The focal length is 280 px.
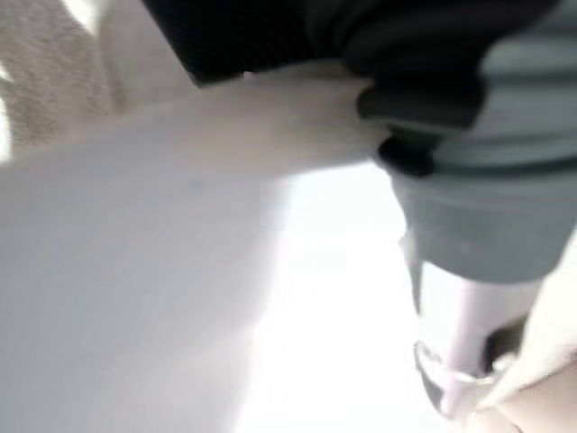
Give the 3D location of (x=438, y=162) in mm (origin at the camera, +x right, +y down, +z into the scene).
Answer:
(65, -32, 129)

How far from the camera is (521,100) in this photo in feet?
0.327

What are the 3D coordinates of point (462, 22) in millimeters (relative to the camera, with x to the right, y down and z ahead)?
(53, -67, 90)

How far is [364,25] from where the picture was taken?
0.359ft

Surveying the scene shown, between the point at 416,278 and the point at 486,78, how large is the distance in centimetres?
12.9

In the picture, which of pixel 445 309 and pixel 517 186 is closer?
pixel 517 186

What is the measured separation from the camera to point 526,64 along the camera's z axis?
3.67 inches

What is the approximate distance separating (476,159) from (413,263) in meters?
0.087

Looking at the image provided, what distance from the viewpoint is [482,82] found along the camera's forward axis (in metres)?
0.098

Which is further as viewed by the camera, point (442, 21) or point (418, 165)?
point (418, 165)

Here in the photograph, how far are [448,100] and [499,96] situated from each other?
16mm

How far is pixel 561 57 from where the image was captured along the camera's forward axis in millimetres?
93

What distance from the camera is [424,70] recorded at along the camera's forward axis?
0.353 feet

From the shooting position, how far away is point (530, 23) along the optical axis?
0.278 feet

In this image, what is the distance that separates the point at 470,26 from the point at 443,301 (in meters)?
0.156

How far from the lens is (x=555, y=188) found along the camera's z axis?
12.0cm

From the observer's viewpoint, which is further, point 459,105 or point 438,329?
point 438,329
